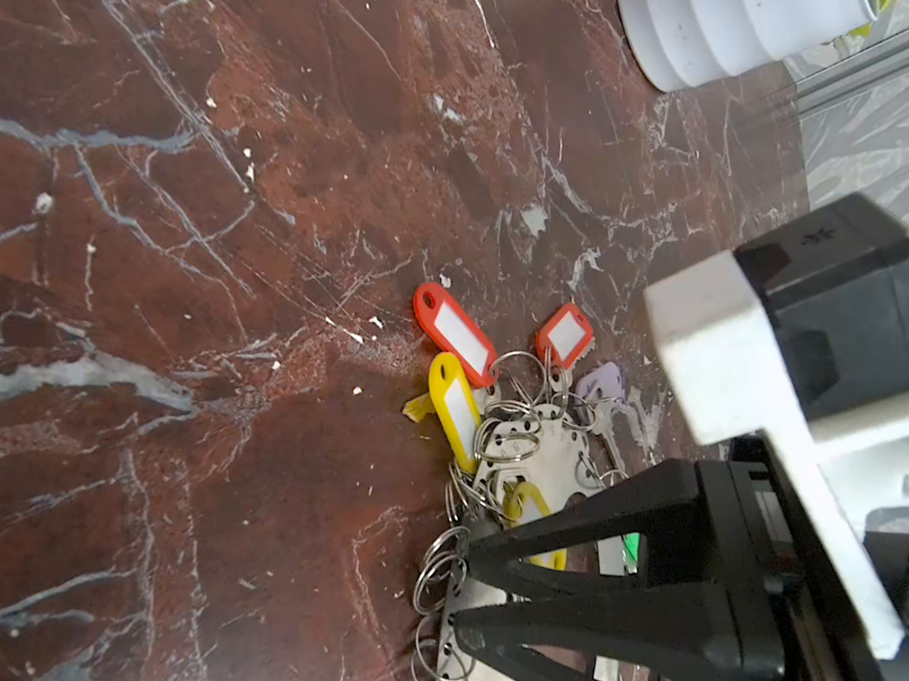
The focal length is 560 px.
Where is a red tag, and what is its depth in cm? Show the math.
Position in the image: (437, 309)
Opposite edges: (417, 289), (494, 379)
Size in pixels = √((494 - 417)² + (379 - 289)²) = 118 px
True size ≈ 4.7 cm
Distance = focal length × true size / size in pixels = 560 × 4.7 / 118 = 22.3 cm
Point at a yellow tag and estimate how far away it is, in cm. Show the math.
Position in the image: (448, 383)
Opposite edges: (436, 356), (477, 465)
Size in pixels = √((477 - 436)² + (465 - 356)²) = 116 px
True size ≈ 4.2 cm
Distance = focal length × true size / size in pixels = 560 × 4.2 / 116 = 20.3 cm
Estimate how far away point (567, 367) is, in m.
0.274
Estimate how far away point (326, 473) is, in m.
0.178
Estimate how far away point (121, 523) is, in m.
0.138
